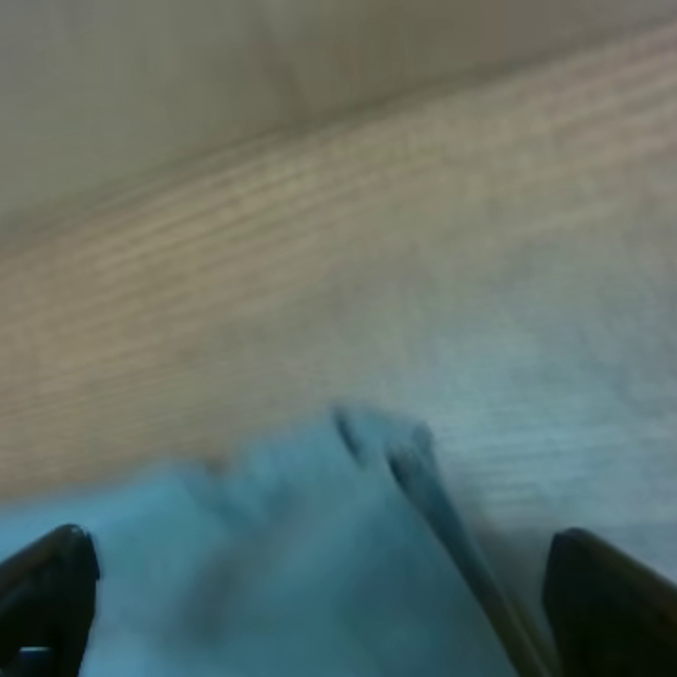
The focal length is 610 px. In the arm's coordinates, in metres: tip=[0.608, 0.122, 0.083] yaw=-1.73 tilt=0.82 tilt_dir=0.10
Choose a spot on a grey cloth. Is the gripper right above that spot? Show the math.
Grey cloth: at (281, 574)
Going straight down, the gripper lands at: (400, 562)
Gap right in the image ~ -0.035 m
Gap up in the image ~ -0.004 m
Image right, in the arm's axes = (cos(yaw), sin(yaw)) = (cos(-1.73), sin(-1.73)) = (-0.159, -0.987)
Image up, in the arm's axes = (-sin(yaw), cos(yaw)) = (0.987, -0.159)
Move = gap right * image right + gap up * image up = -0.035 * (-0.159, -0.987) + (-0.004) * (0.987, -0.159) = (0.002, 0.035) m
New position = tip + move = (0.608, 0.122) + (0.002, 0.035) = (0.610, 0.157) m
Distance to move = sqrt(0.002**2 + 0.035**2) = 0.035 m
Lined up (within 0.02 m)? 0.035 >= 0.02, so no
